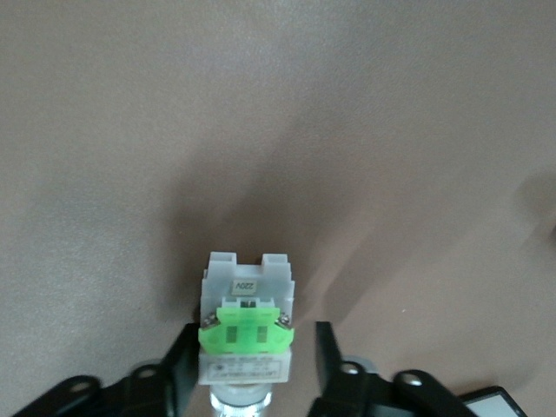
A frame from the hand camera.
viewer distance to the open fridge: can't see any open fridge
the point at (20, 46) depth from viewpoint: 11.5 centimeters
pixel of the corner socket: can't see any corner socket
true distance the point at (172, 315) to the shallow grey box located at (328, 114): not visible
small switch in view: yes
